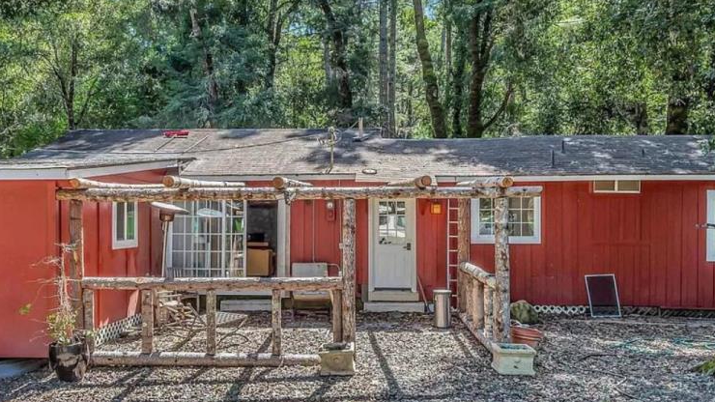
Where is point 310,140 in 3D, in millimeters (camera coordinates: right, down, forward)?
(-1024, -1257, 12226)

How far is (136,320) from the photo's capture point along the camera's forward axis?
8148 mm

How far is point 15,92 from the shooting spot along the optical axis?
21.4m

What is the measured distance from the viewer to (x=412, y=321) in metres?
9.11

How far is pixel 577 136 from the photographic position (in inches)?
487

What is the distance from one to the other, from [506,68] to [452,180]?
8.53 metres

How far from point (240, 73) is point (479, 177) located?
10.1m

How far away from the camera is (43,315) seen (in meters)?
6.19

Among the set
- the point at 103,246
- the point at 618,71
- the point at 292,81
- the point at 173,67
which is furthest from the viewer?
the point at 292,81

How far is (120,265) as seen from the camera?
7832 millimetres

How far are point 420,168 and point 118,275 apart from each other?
514 centimetres

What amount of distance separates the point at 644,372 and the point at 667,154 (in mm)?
5311

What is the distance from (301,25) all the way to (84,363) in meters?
17.7

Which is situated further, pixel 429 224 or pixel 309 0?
pixel 309 0

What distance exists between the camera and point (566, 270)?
10.0m

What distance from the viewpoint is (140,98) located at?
19.4 metres

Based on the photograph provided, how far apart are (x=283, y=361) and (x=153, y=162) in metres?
3.84

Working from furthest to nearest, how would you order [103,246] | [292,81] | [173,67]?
[292,81] > [173,67] > [103,246]

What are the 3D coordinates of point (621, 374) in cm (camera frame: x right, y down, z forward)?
(281, 187, 636)

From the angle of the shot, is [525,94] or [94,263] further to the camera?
[525,94]

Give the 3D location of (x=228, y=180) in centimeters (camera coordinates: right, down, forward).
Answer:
(-218, -34, 959)

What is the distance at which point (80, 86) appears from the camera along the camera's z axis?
22052 millimetres

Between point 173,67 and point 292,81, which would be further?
point 292,81
